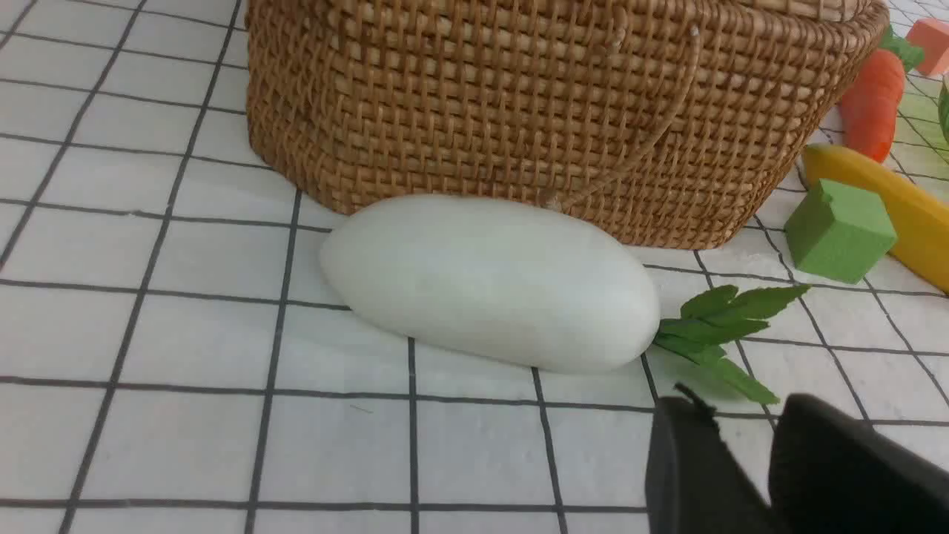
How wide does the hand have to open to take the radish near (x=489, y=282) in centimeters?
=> Around 5.7 centimetres across.
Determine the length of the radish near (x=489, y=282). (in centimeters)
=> About 12.6 centimetres.
